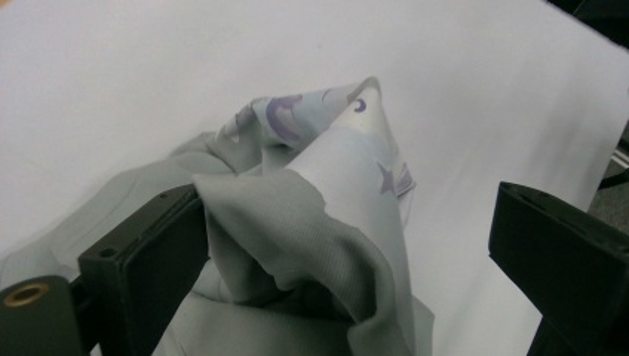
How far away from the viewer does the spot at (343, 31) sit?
29.1 centimetres
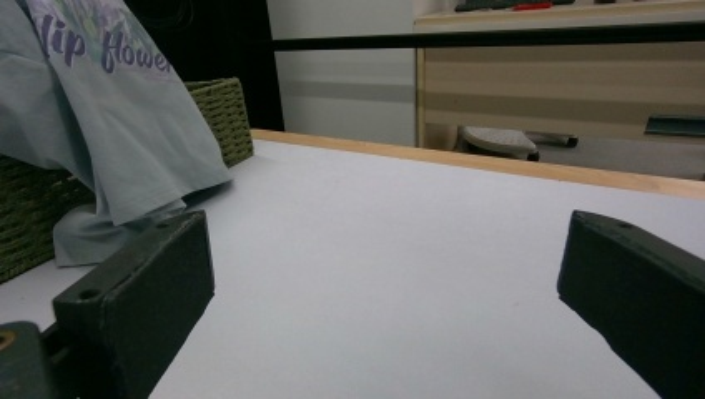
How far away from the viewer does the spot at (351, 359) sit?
23.2 centimetres
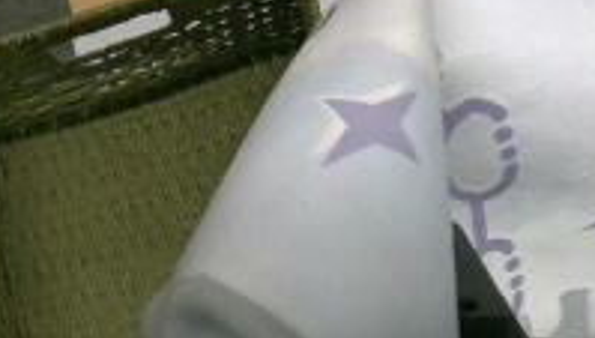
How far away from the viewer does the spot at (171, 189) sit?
45.8 centimetres
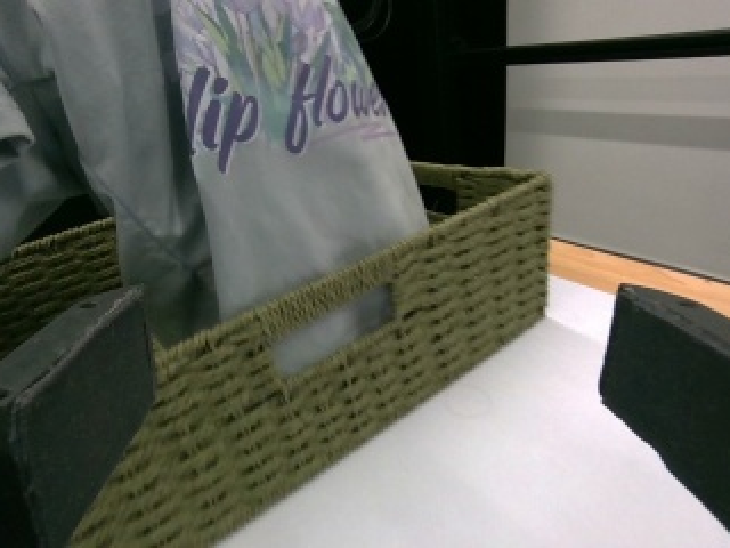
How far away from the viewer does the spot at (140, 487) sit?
22.6 centimetres
